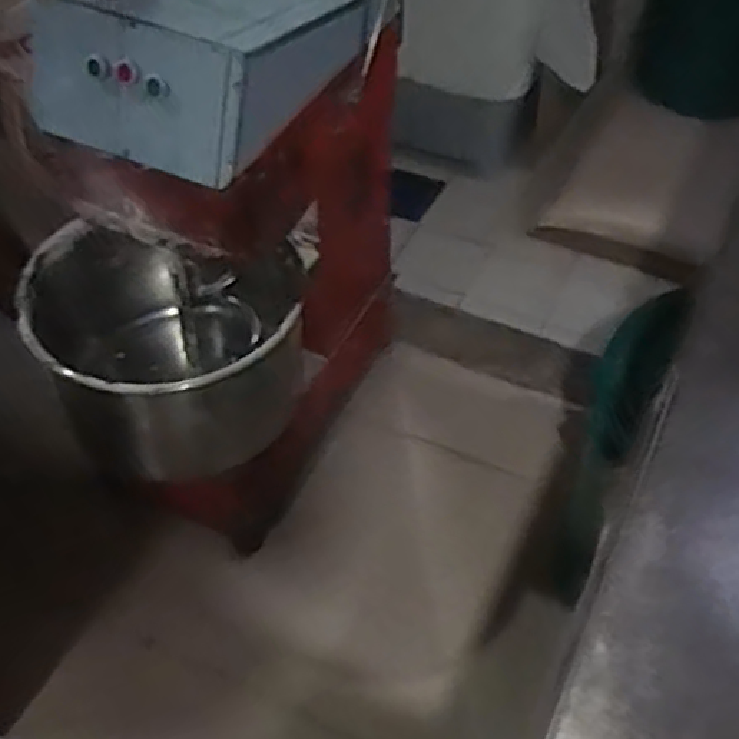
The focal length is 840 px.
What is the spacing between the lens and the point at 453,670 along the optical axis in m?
1.434

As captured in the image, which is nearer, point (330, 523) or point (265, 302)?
point (265, 302)

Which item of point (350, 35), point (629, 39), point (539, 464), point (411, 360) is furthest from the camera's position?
point (629, 39)

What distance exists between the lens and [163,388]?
3.867ft

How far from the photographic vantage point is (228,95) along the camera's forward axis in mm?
1053

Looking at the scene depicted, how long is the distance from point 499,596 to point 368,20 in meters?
0.998

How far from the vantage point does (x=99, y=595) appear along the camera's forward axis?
1590 mm

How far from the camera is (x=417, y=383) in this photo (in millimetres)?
1808

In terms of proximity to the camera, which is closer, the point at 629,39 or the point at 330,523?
the point at 330,523

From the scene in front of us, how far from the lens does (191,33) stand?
1.026m

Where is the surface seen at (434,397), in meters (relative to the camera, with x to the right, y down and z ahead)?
(0.139, 0.060, 1.789)

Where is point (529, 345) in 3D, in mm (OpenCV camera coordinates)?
(360, -52, 1896)

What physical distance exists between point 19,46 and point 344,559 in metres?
1.070

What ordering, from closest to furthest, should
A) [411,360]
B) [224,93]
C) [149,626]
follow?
[224,93]
[149,626]
[411,360]

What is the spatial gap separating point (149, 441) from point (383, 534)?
59.5 cm

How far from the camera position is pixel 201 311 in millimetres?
1559

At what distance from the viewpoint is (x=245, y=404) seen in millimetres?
1257

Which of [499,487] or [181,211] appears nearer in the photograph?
[181,211]

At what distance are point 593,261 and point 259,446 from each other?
104.4 cm

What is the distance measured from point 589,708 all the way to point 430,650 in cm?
91.4

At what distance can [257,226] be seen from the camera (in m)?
1.156

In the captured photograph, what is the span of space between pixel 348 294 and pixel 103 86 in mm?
621

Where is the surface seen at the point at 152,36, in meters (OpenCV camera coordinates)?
(-0.258, -0.395, 1.025)
